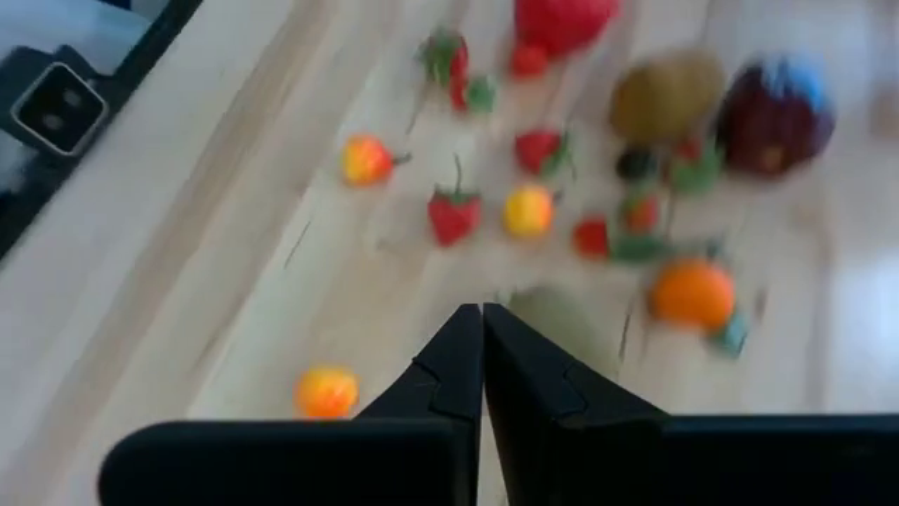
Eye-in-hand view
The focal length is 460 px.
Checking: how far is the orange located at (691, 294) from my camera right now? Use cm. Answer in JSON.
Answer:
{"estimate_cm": 25.9}
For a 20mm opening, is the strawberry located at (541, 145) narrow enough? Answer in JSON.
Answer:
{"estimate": false}
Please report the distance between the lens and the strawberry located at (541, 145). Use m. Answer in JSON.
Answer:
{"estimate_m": 0.292}
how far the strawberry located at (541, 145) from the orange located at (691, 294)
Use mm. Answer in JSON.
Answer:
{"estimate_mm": 126}
